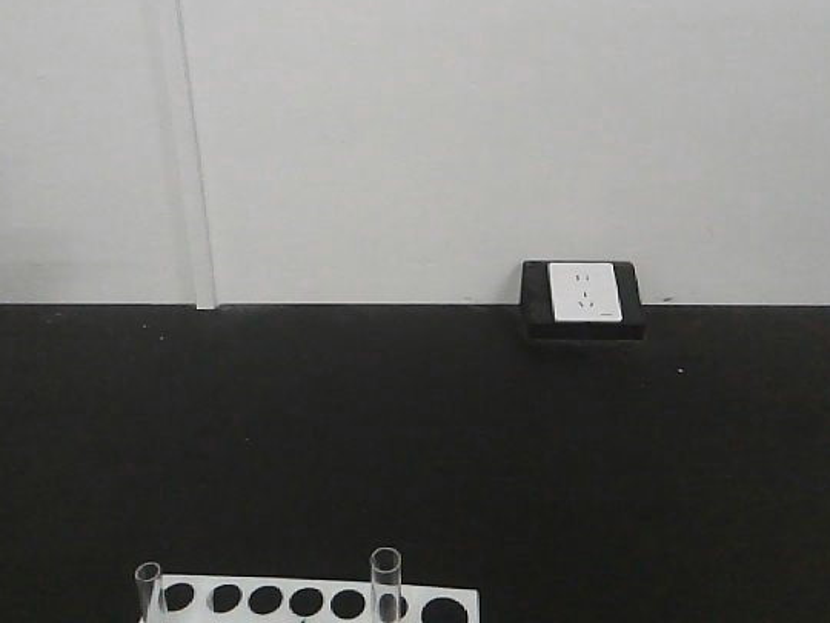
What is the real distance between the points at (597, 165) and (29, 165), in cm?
73.4
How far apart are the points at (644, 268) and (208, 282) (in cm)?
59.3
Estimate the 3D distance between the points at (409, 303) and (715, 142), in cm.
45.1
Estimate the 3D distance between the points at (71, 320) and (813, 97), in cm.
99.7
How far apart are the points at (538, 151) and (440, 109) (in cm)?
13.6
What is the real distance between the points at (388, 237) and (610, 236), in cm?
29.6
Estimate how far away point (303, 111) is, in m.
0.939
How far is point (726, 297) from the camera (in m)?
1.052
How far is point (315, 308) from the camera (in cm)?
104.8
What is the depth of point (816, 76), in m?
0.920
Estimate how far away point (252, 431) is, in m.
0.821
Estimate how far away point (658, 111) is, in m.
0.942
